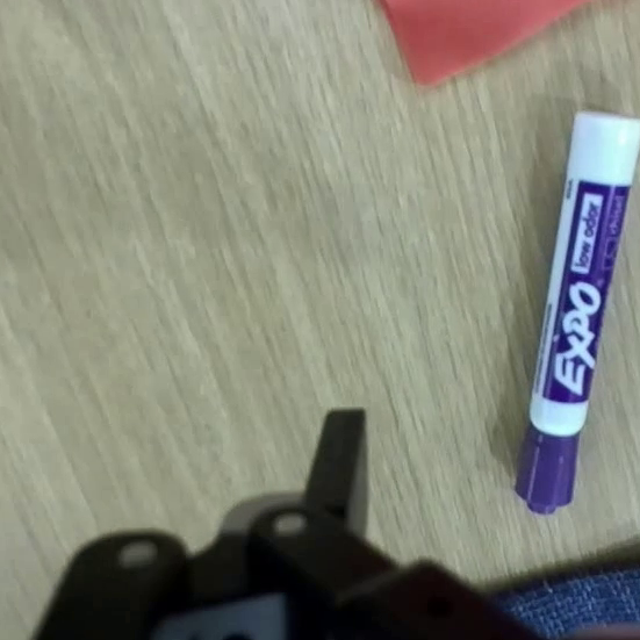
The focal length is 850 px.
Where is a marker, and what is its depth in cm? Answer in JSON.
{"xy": [605, 134], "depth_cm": 21.8}
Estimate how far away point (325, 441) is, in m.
0.14
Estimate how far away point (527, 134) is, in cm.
23.5
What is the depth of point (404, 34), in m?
0.22
